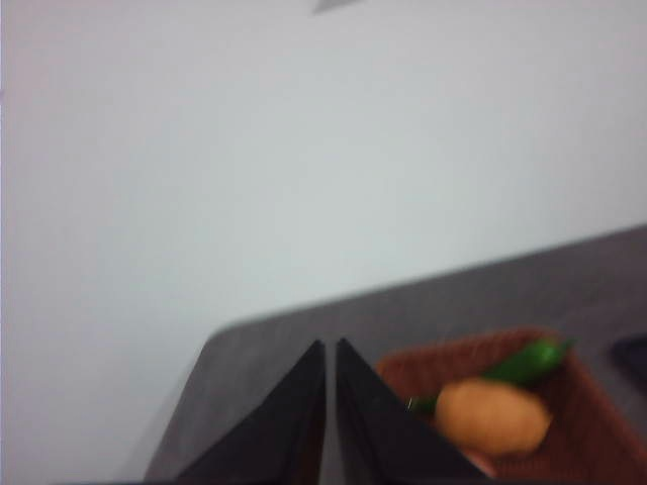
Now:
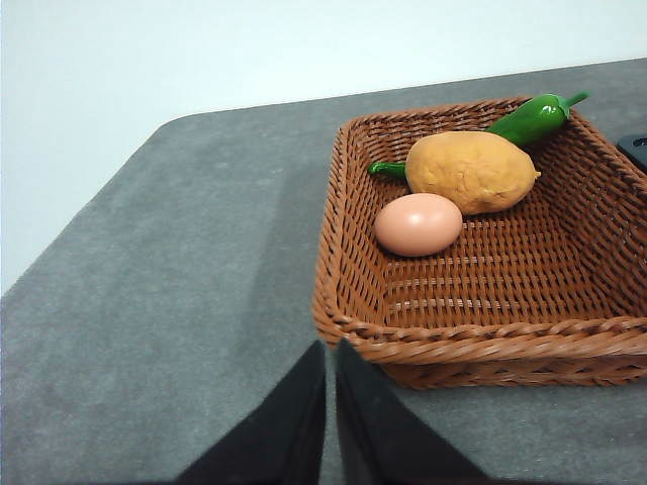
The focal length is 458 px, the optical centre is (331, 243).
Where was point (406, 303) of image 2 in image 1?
out of view
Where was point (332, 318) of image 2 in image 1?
out of view
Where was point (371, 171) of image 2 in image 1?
hidden
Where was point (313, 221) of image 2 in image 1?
hidden
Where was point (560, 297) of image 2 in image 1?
out of view
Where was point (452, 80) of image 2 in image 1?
[455, 269]
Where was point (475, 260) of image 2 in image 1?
out of view
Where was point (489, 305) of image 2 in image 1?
out of view
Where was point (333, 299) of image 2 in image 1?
out of view
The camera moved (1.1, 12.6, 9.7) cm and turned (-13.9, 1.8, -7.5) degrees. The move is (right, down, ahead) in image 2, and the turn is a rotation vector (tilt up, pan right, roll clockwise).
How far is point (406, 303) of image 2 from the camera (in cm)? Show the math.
Match in image 1: out of view, so can't triangulate
Depth ~ 28.8 cm
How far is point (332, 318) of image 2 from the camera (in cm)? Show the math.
Match in image 1: out of view, so can't triangulate
Depth ~ 21.0 cm
